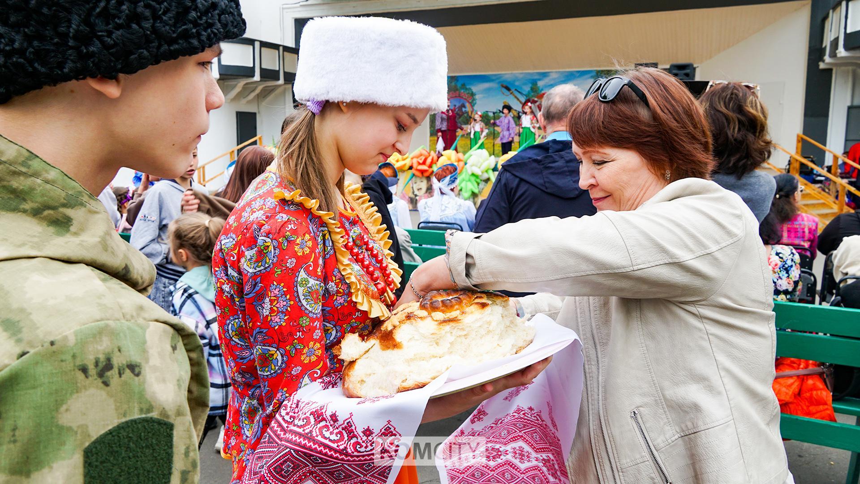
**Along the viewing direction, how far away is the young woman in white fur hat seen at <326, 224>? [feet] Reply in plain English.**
4.3 feet.

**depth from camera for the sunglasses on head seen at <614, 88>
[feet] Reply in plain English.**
Estimated at 4.4 feet.

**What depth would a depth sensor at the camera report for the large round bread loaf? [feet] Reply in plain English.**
About 4.0 feet from the camera.

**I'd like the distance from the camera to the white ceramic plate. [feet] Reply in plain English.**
I'd say 3.8 feet.

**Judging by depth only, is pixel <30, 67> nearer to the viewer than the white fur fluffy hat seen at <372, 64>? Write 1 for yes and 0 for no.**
1

